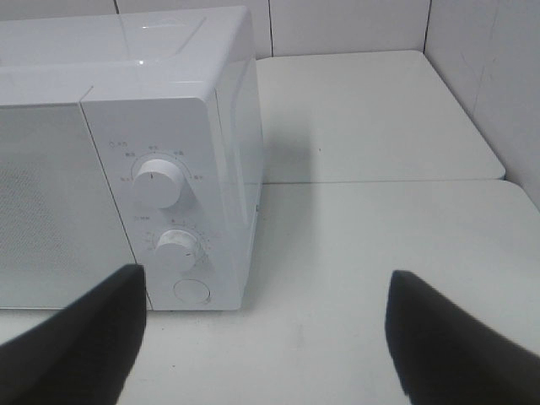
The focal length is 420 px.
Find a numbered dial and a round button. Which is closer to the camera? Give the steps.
Numbered dial: pixel (179, 251), depth ≈ 35.8 cm
Round button: pixel (158, 181), depth ≈ 31.8 cm
Comparison: 31.8 < 35.8
Answer: round button
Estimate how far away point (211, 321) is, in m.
0.436
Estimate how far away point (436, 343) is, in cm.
9.4
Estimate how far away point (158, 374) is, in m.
0.394
